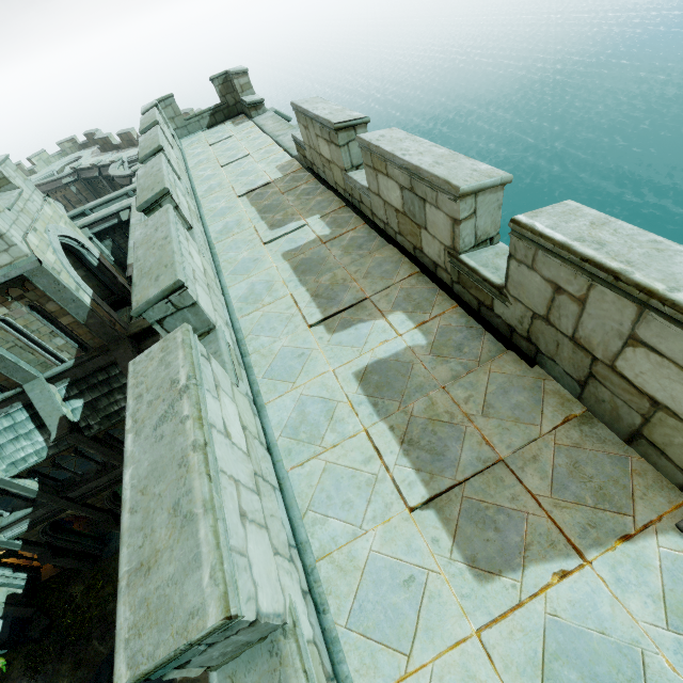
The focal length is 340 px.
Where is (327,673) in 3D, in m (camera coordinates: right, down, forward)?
(-0.09, 2.15, 2.21)

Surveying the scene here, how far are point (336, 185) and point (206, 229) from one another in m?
2.93

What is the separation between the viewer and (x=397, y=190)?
14.7 ft

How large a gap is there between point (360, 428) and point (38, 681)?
79.5 feet

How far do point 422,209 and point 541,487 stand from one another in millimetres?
3150

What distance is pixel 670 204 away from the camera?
43062 mm

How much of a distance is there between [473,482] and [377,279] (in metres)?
2.95

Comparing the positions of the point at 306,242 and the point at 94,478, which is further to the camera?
the point at 94,478

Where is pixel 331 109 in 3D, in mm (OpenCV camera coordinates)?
(-184, -4214, 6199)

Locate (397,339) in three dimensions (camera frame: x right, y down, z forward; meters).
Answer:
(0.67, -0.02, 4.10)

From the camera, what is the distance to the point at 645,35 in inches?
3056

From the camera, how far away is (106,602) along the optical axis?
17375mm

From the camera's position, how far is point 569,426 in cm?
299

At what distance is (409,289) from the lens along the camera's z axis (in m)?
4.61

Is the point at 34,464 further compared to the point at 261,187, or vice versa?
the point at 34,464

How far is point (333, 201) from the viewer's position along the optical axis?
6754 millimetres

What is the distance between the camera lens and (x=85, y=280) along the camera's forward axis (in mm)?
14094

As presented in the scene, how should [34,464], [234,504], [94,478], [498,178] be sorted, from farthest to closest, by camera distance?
[94,478]
[34,464]
[498,178]
[234,504]

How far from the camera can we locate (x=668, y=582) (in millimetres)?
2236

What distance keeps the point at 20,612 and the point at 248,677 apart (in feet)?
79.8

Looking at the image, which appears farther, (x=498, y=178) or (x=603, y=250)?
(x=498, y=178)

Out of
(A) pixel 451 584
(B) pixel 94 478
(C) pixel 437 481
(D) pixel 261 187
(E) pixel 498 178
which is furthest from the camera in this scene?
(B) pixel 94 478

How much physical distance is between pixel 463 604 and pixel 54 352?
583 inches
